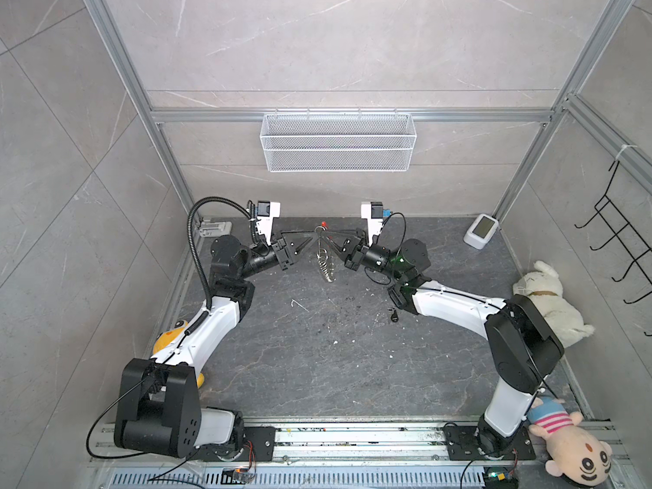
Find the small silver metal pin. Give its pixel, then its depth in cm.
(293, 300), 100.2 cm
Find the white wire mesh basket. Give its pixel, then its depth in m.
(287, 146), 0.963 m
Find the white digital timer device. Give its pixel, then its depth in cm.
(478, 235), 113.0 cm
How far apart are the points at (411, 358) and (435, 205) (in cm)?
62.6
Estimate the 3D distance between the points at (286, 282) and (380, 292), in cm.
30.9
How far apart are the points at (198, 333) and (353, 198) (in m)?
0.813
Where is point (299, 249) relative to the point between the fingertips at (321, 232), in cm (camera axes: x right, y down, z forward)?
-5.1, 3.6, 1.9
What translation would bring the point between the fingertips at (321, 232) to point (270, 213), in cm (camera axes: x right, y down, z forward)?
-10.4, -4.0, -4.2
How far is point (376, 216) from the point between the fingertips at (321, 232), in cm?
12.7
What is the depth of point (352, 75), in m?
0.863
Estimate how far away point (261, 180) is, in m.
1.139
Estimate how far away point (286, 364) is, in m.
0.874
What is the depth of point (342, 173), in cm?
111.8
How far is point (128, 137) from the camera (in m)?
0.861
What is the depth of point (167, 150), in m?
1.011
